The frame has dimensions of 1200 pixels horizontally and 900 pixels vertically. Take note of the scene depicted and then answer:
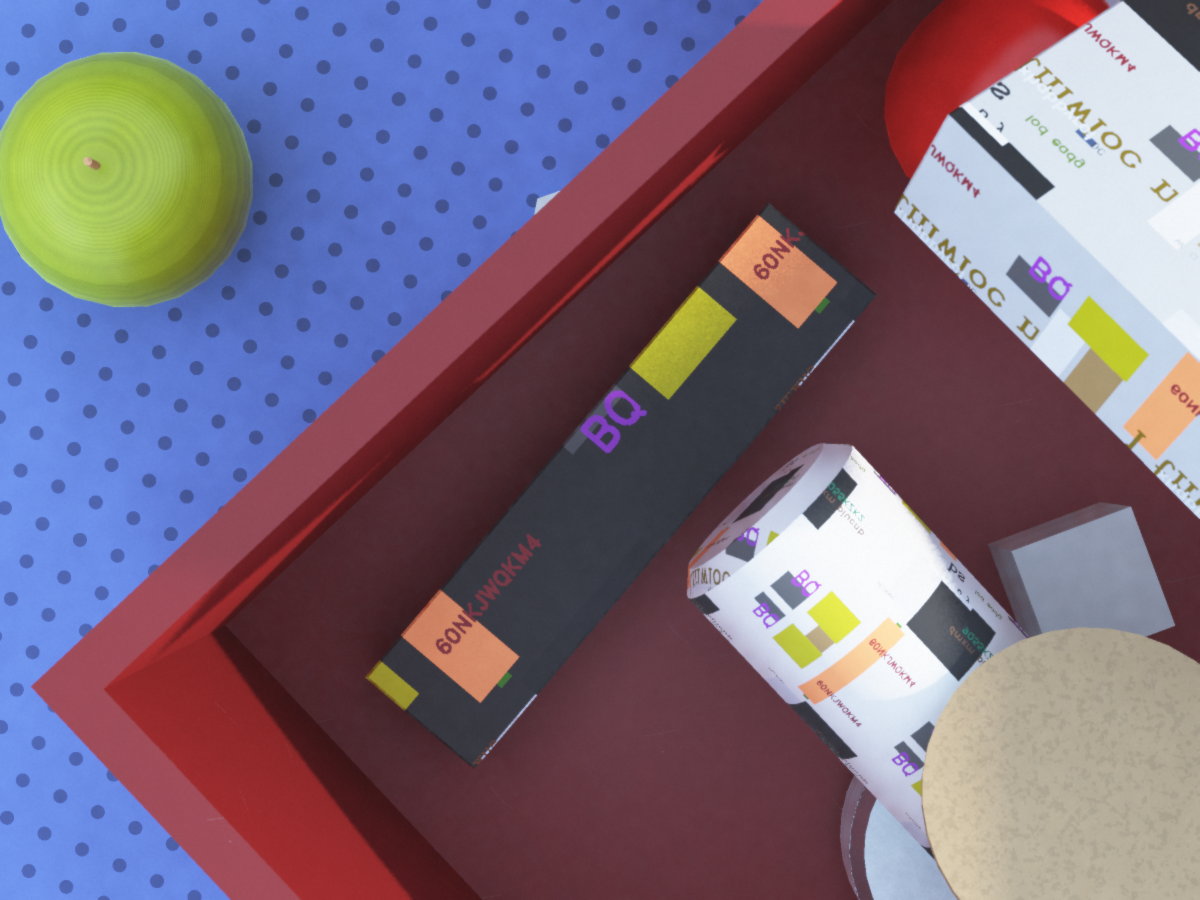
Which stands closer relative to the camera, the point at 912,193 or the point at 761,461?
the point at 912,193

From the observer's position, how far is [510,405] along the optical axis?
68.1 centimetres

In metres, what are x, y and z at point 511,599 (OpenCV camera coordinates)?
(-0.027, 0.046, 0.642)

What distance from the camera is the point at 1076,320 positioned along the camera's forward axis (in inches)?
19.53

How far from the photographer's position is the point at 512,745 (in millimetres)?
682

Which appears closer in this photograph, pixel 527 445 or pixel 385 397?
pixel 385 397

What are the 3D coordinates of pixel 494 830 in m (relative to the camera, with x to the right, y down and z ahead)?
(-0.035, 0.126, 0.682)

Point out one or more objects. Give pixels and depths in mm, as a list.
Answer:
- box [621, 485]: 642 mm

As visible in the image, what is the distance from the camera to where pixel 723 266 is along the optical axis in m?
0.64

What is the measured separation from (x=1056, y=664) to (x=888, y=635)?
47mm

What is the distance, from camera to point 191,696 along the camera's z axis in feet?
1.90

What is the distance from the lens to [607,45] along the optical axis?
0.68 meters

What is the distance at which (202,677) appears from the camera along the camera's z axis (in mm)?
604

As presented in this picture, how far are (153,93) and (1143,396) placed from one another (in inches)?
12.07

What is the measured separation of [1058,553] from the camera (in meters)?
0.64

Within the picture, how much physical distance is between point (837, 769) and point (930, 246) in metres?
0.22

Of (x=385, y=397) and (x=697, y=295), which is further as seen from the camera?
(x=697, y=295)

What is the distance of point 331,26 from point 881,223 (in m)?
0.19
